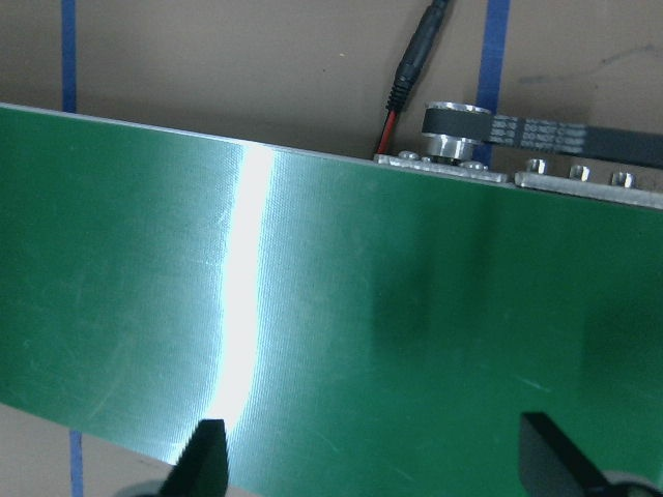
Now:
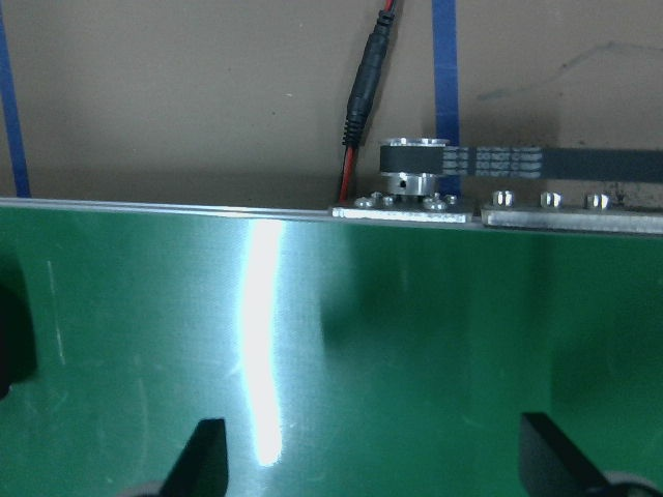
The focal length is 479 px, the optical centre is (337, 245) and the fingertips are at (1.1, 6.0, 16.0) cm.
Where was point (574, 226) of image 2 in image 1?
[599, 195]
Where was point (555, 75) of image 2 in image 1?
[594, 68]
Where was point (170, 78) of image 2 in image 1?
[230, 24]
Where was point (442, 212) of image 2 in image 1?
[480, 171]
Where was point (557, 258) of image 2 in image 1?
[579, 223]
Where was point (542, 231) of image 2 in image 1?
[569, 196]
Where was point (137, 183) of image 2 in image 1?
[181, 120]
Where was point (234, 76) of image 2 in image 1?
[292, 30]
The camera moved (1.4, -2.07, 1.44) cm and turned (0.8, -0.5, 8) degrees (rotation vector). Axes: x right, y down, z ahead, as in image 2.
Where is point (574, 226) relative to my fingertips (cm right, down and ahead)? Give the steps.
Match in image 1: (599, 195)
Lens distortion: small
With the camera's turn undone = (599, 195) rotated by (-0.8, 0.5, -8) degrees = (595, 165)
Disparity in y = 165 − 226 = -61 px
Pixels from centre = 165 − 245 = -80 px
Depth = (focal length × move down − pixels from centre × move ahead) ÷ disparity = (479 × (-2.07) − (-80) × 1.44) ÷ (-61) = (-991.53 − (-115.2)) ÷ (-61) = -876.33 ÷ (-61) = 14.4 cm
Right of the camera = (x − centre x) × depth ÷ focal length = (574 − 337) × 14.4 ÷ 479 = 7.1 cm
Down from the camera = (y − centre y) × depth ÷ focal length = (226 − 245) × 14.4 ÷ 479 = -0.6 cm
Offset = (right, down, depth) − fingertips = (7.1, -0.6, 14.4) − (1.1, 6.0, 16.0) = (6.0, -6.6, -1.6) cm
Between the fingers? no
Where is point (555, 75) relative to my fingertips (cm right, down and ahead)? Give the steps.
Match in image 1: (594, 68)
Lens distortion: small
With the camera's turn undone = (594, 68) rotated by (-0.8, 0.5, -8) degrees = (571, 41)
Disparity in y = 41 − 75 = -34 px
Pixels from centre = 41 − 245 = -204 px
Depth = (focal length × move down − pixels from centre × move ahead) ÷ disparity = (479 × (-2.07) − (-204) × 1.44) ÷ (-34) = (-991.53 − (-293.76)) ÷ (-34) = -697.77 ÷ (-34) = 20.5 cm
Right of the camera = (x − centre x) × depth ÷ focal length = (555 − 337) × 20.5 ÷ 479 = 9.3 cm
Down from the camera = (y − centre y) × depth ÷ focal length = (75 − 245) × 20.5 ÷ 479 = -7.3 cm
Offset = (right, down, depth) − fingertips = (9.3, -7.3, 20.5) − (1.1, 6.0, 16.0) = (8.2, -13.3, 4.5) cm
Between the fingers? no
